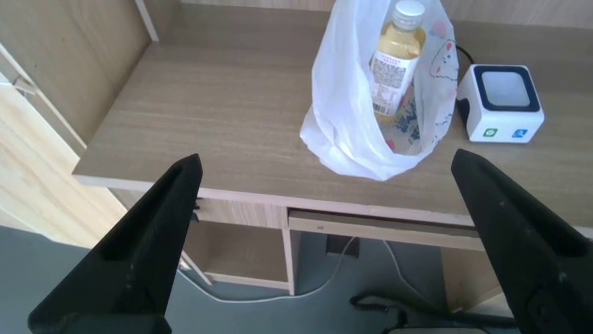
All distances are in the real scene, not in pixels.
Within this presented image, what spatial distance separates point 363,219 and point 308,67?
0.956 ft

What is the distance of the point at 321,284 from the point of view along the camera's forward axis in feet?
3.468

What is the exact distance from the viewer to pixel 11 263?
1145mm

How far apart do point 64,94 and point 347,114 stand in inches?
16.46

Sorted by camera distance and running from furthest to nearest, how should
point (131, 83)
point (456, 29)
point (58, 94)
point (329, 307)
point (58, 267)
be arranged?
point (58, 267) → point (329, 307) → point (456, 29) → point (131, 83) → point (58, 94)

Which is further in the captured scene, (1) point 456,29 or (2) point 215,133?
(1) point 456,29

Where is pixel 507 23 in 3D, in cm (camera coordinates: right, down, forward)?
(44.4, -30.2, 69.4)

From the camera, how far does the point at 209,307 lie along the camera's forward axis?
3.360ft

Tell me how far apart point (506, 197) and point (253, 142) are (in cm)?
42.2

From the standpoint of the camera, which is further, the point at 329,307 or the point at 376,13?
the point at 329,307

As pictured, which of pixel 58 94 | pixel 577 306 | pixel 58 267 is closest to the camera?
pixel 577 306

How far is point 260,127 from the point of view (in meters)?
0.516

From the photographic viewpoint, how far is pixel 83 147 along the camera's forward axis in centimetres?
54.4

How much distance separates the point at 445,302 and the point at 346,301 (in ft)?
1.024

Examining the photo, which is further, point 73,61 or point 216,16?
point 216,16

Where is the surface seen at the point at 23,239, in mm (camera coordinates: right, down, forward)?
(-1020, 271, 1202)

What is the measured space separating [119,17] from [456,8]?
2.124 ft

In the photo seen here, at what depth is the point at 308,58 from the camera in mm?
621

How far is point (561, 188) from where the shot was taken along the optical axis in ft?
1.514

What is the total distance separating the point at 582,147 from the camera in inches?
19.99

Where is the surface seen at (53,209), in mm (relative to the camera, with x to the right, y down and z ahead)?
(-594, 104, 790)

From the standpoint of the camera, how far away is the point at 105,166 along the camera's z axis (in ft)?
1.543

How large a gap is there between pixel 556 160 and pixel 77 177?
710 millimetres
